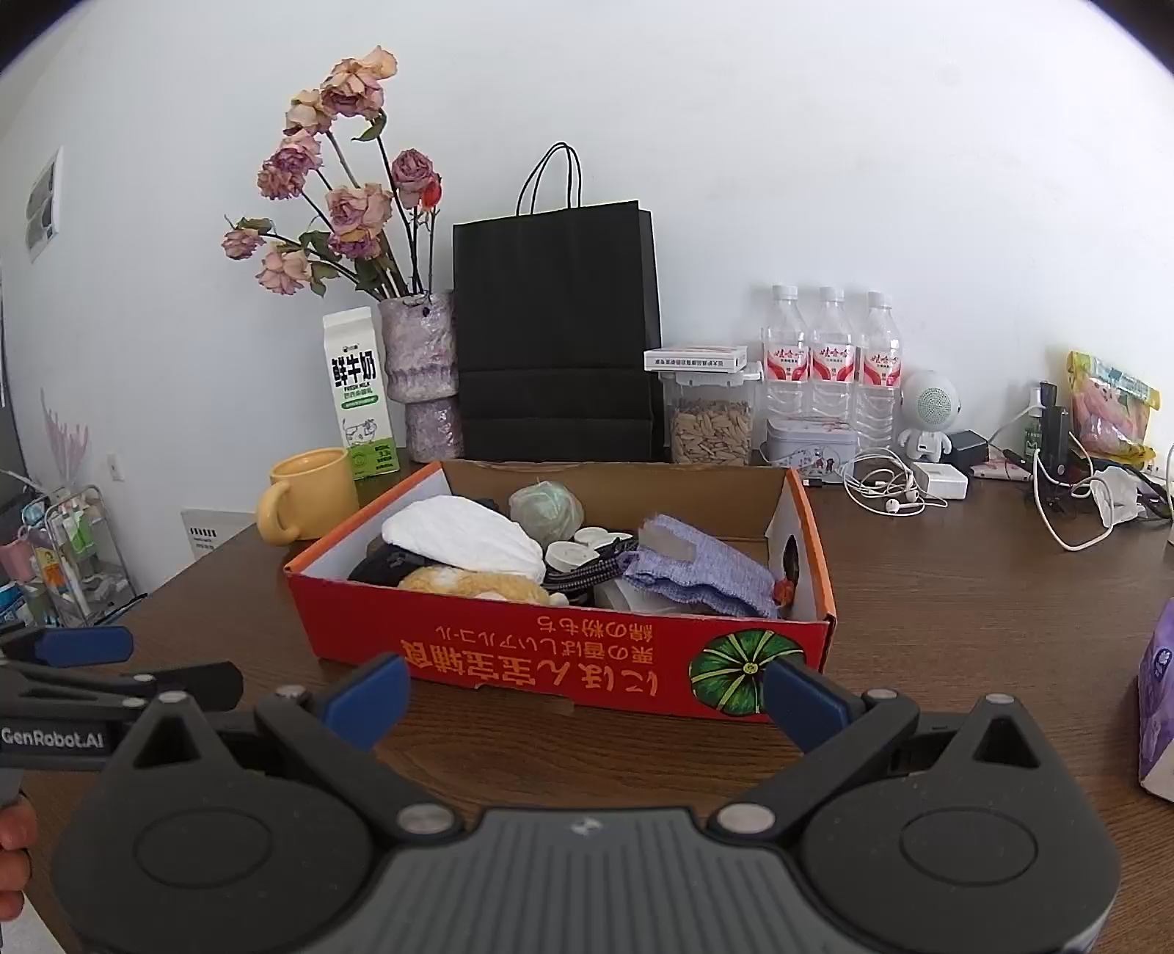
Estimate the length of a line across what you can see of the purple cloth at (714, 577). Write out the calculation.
Physical size ≈ 8.9 cm
Endpoints: (640, 546), (776, 604)
Size in pixels = √((776 - 640)² + (604 - 546)²) = 148 px
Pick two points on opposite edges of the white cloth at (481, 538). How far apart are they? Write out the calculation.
Physical size ≈ 10.9 cm
Endpoints: (394, 514), (542, 555)
Size in pixels = √((542 - 394)² + (555 - 514)²) = 154 px
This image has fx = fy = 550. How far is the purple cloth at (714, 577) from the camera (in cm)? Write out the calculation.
Distance = focal length · physical size / size in pixels = 550 · 8.9 / 148 = 33.1 cm
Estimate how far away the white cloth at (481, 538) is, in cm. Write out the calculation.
Distance = focal length · physical size / size in pixels = 550 · 10.9 / 154 = 38.9 cm
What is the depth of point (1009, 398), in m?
0.597
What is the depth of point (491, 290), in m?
0.638
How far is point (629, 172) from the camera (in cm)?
62.1
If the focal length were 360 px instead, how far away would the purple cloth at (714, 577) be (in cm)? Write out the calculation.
Distance = focal length · physical size / size in pixels = 360 · 8.9 / 148 = 21.6 cm
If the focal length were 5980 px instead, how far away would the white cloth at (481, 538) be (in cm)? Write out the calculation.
Distance = focal length · physical size / size in pixels = 5980 · 10.9 / 154 = 423.3 cm
